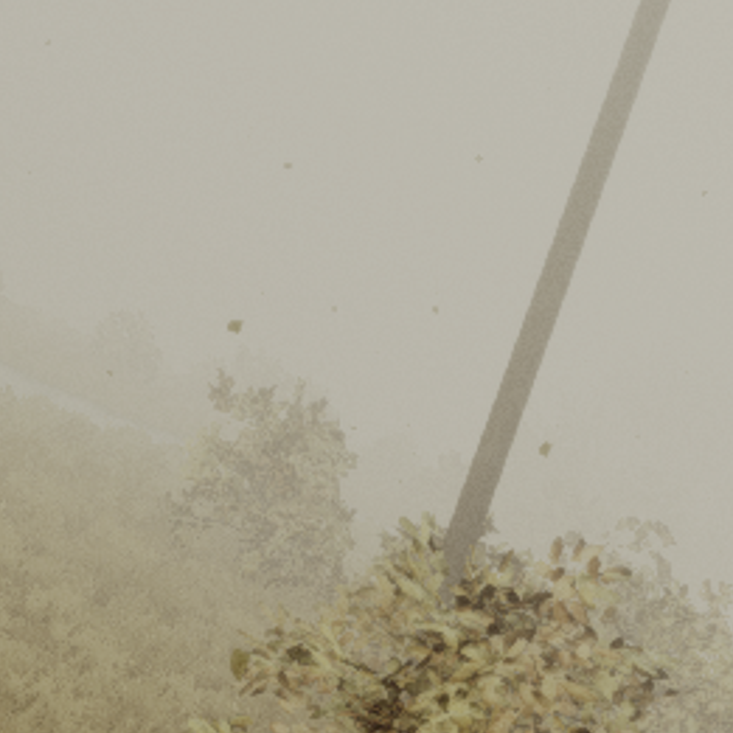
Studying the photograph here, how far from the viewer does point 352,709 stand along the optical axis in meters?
3.96

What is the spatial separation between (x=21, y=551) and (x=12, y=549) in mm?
840

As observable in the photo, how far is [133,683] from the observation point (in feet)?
21.5

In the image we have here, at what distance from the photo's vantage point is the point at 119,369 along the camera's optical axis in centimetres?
2963

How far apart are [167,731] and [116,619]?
152 cm

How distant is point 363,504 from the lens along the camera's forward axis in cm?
2859

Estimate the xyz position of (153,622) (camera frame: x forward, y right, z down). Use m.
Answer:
(7.63, -1.92, 2.31)

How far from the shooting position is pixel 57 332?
1292 inches

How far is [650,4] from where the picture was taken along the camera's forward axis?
27.7ft

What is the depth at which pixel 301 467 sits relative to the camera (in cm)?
1170

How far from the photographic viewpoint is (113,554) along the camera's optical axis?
9.26 metres

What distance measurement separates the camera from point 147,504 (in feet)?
44.4
